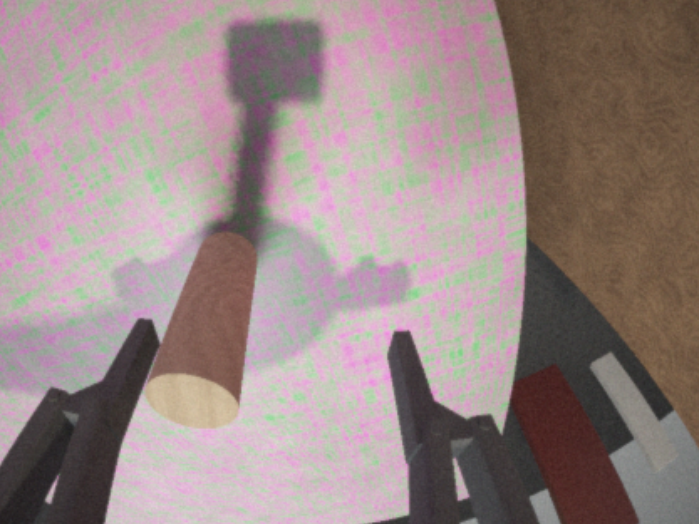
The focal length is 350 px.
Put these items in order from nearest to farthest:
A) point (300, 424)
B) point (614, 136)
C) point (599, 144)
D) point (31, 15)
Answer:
point (31, 15)
point (300, 424)
point (614, 136)
point (599, 144)

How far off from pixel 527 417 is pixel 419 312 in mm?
1615

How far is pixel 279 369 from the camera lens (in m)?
0.20

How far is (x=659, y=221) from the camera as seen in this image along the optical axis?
0.39 m

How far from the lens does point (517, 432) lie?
196.6cm

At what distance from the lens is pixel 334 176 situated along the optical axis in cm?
14.5

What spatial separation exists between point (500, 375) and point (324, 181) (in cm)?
19.9

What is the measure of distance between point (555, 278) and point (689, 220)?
100.1 centimetres

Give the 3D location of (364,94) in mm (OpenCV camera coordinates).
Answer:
(8, -65, 128)

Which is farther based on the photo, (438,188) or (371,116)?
(438,188)

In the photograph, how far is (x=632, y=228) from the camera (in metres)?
0.46

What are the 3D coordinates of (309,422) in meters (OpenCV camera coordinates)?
(-0.026, 0.118, 0.240)

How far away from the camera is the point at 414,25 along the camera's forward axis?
4.54 inches

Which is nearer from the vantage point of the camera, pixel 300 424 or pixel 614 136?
pixel 300 424

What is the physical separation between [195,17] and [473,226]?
0.505ft

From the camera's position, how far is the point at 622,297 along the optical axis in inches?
20.55

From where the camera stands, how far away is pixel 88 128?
113 mm

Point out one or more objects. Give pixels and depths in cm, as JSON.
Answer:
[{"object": "cylinder", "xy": [207, 337], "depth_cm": 9.6}]
